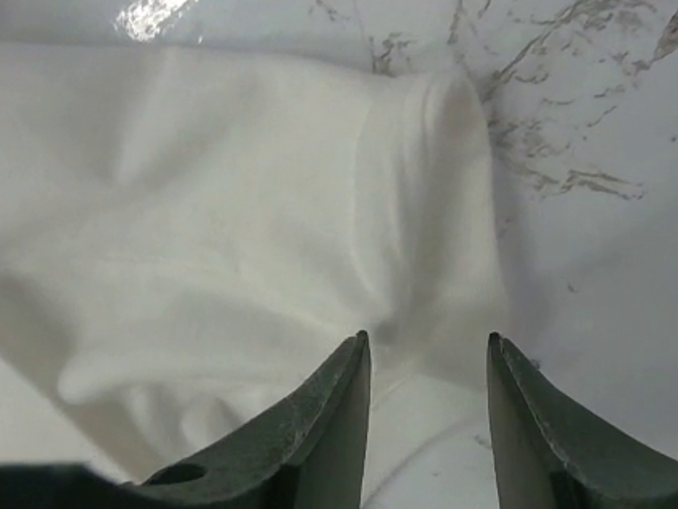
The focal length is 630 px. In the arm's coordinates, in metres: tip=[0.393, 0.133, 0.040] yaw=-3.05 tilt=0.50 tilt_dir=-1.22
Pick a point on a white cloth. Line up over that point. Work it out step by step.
White cloth: at (160, 227)
Where the gripper would land: (439, 318)
Offset right in the image: about -0.075 m
Offset up in the image: about 0.023 m
Image right, in the arm's axes = (cos(yaw), sin(yaw)) = (cos(-3.05), sin(-3.05)) = (-0.996, -0.091)
Image up, in the arm's axes = (-sin(yaw), cos(yaw)) = (0.091, -0.996)
Move = offset right * image right + offset up * image up = -0.075 * (-0.996, -0.091) + 0.023 * (0.091, -0.996) = (0.077, -0.016) m
Target = tip + move = (0.393, 0.133) + (0.077, -0.016) = (0.470, 0.117) m
Distance to move = sqrt(0.077^2 + (-0.016)^2) = 0.079 m
Lined up before the move (within 0.02 m)? 0.079 >= 0.02, so no
